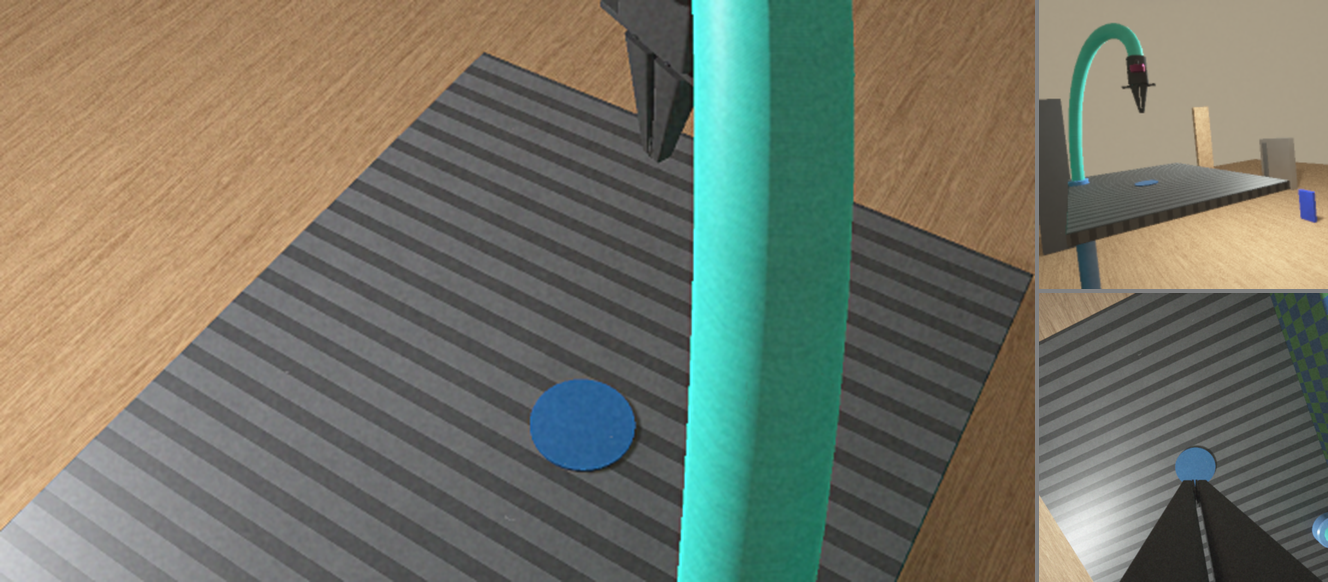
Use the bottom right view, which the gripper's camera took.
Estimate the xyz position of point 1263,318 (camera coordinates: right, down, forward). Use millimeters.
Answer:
(171, -253, 384)

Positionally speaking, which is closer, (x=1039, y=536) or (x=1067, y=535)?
(x=1067, y=535)

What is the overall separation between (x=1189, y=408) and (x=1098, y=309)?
1053 mm

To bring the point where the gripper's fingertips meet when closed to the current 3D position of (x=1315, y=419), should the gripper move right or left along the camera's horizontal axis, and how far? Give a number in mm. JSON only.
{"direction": "right", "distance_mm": 532}

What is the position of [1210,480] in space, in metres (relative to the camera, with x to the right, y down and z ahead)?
(0.067, 0.104, 0.438)

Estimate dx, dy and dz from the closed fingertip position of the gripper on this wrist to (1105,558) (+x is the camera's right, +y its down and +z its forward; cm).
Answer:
(-21.1, 27.6, 32.6)

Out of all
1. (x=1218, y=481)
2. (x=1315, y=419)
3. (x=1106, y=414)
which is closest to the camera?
(x=1106, y=414)

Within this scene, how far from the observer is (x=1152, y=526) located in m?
0.455

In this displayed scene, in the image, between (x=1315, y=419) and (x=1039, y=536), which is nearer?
(x=1315, y=419)

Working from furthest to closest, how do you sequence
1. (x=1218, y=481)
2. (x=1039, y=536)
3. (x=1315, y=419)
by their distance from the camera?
(x=1039, y=536)
(x=1315, y=419)
(x=1218, y=481)

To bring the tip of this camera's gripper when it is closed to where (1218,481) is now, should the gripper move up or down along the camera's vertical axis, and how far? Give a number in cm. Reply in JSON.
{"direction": "down", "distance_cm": 6.9}

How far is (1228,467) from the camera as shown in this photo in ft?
1.424

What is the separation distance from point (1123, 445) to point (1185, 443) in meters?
0.146

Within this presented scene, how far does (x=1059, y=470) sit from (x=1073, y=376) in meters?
0.220

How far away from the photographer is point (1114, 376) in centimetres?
39.7

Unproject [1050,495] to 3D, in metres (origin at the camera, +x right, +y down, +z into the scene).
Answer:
(-0.322, 0.140, 0.437)

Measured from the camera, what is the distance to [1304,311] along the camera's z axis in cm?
57.0

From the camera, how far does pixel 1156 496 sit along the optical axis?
17.42 inches

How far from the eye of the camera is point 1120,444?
0.421 meters

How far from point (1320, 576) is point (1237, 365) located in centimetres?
59.7

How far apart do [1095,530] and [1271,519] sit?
0.447 metres

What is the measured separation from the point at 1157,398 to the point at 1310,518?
19.10 inches

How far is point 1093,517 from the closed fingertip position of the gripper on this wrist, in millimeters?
417

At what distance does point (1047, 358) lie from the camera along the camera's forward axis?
388mm

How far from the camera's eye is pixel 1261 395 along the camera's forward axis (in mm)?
409

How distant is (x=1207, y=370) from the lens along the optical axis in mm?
398
